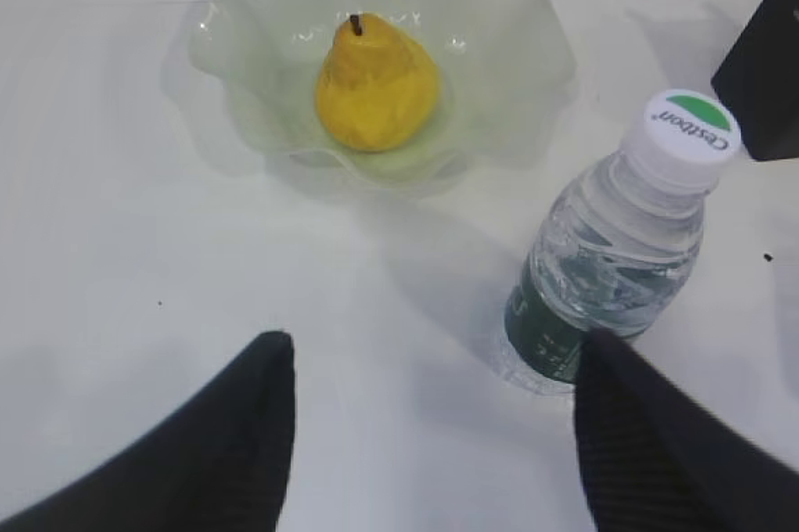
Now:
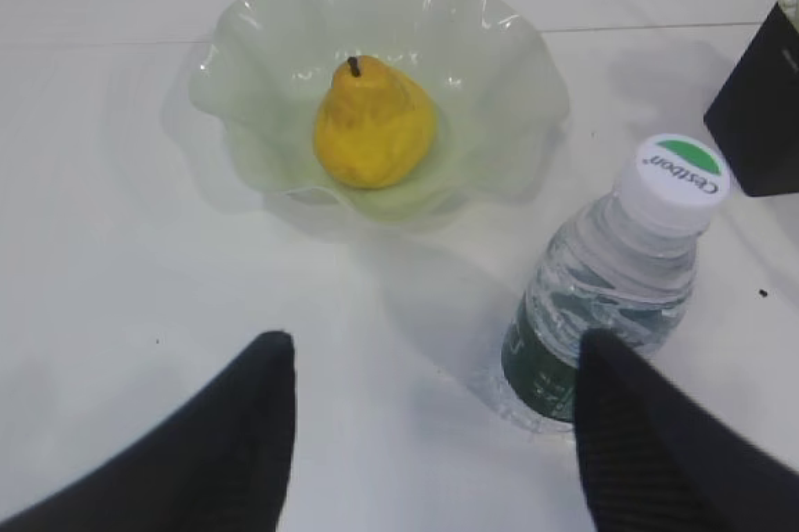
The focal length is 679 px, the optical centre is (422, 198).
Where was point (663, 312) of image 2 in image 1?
[668, 272]
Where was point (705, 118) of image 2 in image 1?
[713, 81]
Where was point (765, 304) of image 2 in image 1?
[768, 269]
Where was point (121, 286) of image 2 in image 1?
[123, 247]
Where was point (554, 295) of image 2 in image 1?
[559, 258]
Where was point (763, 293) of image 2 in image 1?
[768, 257]
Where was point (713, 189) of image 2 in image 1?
[724, 145]
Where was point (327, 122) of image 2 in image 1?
[329, 83]
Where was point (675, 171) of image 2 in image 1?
[684, 126]
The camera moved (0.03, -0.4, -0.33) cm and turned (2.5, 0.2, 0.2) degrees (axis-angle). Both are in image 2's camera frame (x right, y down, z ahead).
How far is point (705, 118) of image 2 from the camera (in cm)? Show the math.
In image 1: (713, 81)
Lens distortion: small
With the camera's turn undone = (713, 81) rotated by (-2.5, -0.2, -0.2) degrees = (708, 110)
Parallax in y = 110 - 118 = -8 px, too small to triangulate
Estimated depth ~ 48.2 cm
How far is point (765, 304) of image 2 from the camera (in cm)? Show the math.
In image 1: (768, 269)
Lens distortion: small
With the camera's turn undone = (768, 269) rotated by (-2.5, -0.2, -0.2) degrees = (767, 298)
Parallax in y = 298 - 304 = -6 px, too small to triangulate
Estimated depth ~ 40.0 cm
